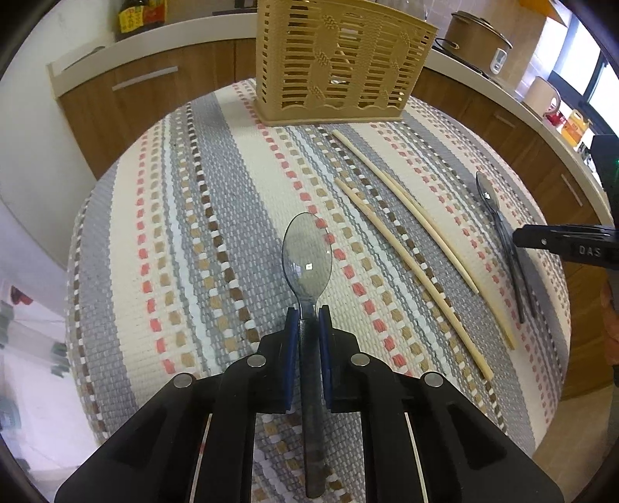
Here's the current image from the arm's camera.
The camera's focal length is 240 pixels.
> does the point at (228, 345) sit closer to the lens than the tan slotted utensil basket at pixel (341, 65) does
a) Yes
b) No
a)
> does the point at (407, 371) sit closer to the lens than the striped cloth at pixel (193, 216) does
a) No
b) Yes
b)
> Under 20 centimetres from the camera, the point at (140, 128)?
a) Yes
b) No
b)
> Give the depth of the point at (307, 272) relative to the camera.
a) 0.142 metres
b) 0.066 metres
a)
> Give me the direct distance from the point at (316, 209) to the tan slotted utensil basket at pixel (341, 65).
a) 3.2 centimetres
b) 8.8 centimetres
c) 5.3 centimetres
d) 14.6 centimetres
d)
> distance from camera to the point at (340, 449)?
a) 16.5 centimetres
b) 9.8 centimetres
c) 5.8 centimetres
b)
